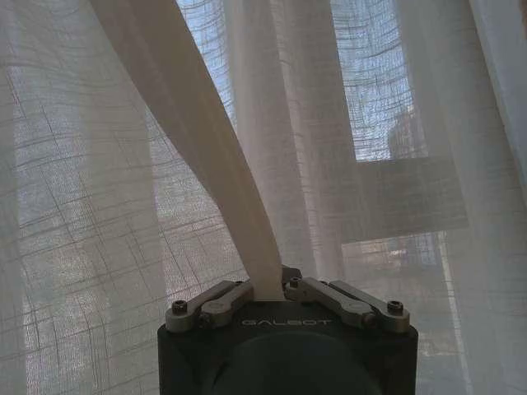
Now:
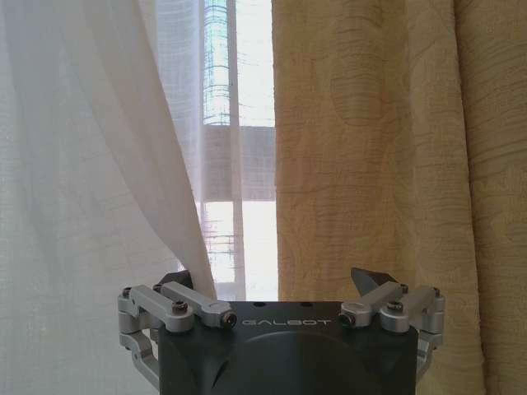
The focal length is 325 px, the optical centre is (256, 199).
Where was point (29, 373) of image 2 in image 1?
out of view
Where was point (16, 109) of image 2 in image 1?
out of view
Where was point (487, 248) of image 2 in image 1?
out of view
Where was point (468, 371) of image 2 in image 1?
out of view
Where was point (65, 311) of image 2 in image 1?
out of view
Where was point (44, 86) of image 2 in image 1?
out of view
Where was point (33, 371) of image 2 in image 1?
out of view
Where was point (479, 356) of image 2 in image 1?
out of view
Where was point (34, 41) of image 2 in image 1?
out of view
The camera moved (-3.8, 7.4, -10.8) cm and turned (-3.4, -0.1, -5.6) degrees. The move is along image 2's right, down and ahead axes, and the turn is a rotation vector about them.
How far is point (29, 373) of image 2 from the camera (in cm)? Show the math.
Match in image 1: out of view, so can't triangulate
Depth by eye ~ 58.7 cm
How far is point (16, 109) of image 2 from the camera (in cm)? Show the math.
Match in image 1: out of view, so can't triangulate
Depth by eye ~ 62.0 cm
